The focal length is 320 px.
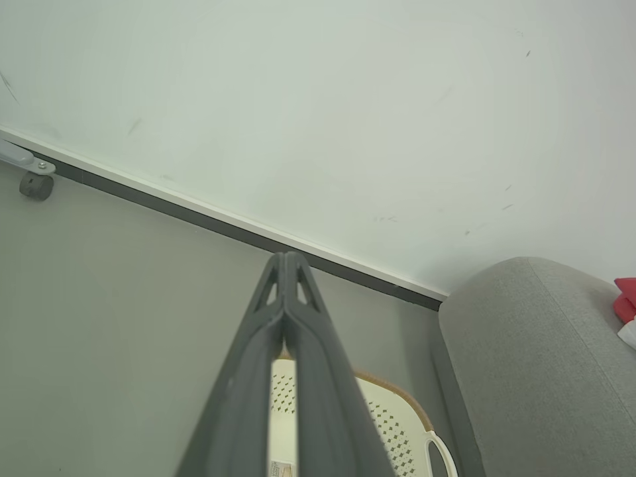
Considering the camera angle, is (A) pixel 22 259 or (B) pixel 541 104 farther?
(B) pixel 541 104

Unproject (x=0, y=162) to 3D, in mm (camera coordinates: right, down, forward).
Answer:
(-672, -165, 596)

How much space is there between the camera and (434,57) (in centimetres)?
55.2

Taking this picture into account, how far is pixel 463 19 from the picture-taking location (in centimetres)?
52.0

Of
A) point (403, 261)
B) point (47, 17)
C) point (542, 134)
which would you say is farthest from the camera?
point (403, 261)

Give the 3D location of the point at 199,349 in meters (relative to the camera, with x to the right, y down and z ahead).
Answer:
(-0.209, 0.197, 0.540)

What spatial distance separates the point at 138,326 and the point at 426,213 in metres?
0.62

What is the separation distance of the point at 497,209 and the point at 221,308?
2.022ft

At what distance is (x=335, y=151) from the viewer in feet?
2.10

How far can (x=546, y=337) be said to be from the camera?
20.36 inches

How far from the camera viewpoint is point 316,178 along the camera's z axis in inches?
26.53

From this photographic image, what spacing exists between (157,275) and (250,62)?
42.8cm

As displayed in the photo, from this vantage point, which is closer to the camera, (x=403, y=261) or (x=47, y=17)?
(x=47, y=17)

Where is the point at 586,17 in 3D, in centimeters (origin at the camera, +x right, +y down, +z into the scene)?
(41.4, -34.1, 51.9)

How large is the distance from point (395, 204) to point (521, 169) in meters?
0.24

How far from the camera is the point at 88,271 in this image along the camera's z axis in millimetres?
535

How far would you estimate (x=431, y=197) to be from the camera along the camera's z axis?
704 mm

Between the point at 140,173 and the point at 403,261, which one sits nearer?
the point at 140,173

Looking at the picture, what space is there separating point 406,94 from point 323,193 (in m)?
0.24

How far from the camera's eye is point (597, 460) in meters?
0.39

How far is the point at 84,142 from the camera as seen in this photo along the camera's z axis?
0.61 meters

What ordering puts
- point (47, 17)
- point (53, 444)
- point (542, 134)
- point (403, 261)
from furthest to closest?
point (403, 261) > point (542, 134) > point (47, 17) > point (53, 444)

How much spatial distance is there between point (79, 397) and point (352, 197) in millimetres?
598
